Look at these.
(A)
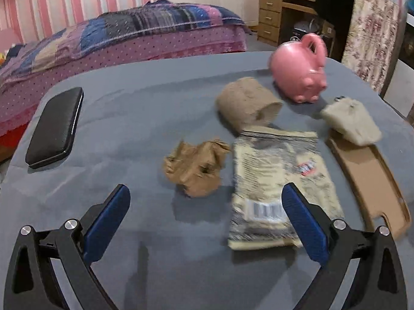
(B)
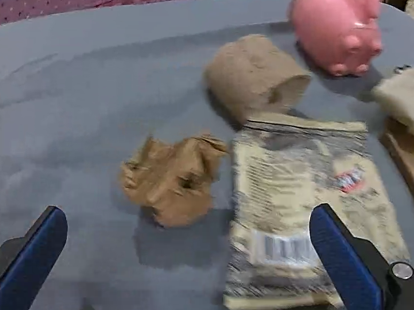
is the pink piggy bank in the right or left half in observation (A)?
right
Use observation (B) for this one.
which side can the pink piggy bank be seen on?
right
